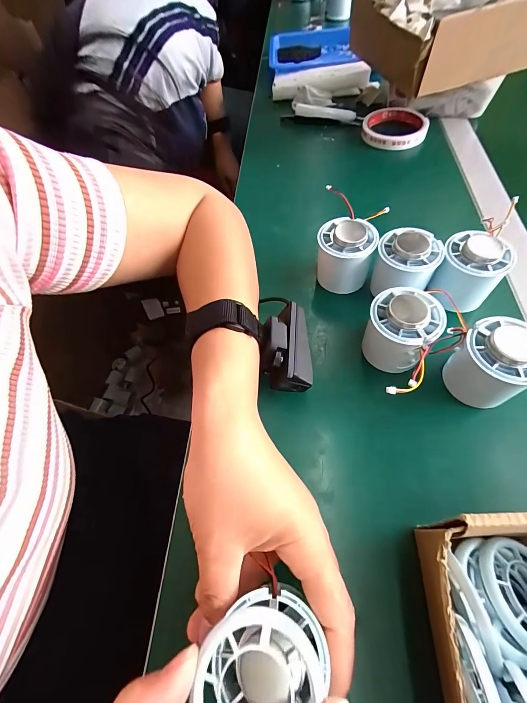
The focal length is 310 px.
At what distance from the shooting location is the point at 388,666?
7.64 inches

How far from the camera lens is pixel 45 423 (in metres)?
0.213

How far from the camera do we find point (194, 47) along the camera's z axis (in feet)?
1.511

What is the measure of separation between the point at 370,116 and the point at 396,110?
3.9 centimetres

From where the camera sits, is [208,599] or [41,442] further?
[41,442]

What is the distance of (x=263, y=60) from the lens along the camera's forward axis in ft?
2.064

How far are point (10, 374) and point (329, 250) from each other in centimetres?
25.8

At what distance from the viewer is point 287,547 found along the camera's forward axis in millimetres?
160

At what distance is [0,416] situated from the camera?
0.181m

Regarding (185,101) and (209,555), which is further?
(185,101)

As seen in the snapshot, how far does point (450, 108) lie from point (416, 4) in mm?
138

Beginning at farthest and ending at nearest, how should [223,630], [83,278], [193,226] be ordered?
[193,226]
[83,278]
[223,630]

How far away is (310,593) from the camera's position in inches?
6.17

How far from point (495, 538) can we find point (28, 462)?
0.954 feet

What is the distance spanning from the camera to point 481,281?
262 millimetres

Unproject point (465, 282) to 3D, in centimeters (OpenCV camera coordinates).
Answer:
(17.5, -5.9, 26.8)

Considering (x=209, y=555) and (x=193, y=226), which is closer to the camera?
(x=209, y=555)

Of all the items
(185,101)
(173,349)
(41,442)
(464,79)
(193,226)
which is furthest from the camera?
(173,349)

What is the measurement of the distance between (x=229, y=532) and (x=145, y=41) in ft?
1.901

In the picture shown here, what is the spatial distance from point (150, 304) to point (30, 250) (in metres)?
0.371

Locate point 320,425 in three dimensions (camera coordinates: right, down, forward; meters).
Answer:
(0.046, 0.060, 0.251)

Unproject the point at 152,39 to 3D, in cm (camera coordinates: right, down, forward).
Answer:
(-14.4, -40.3, 40.9)

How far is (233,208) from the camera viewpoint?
12.48 inches
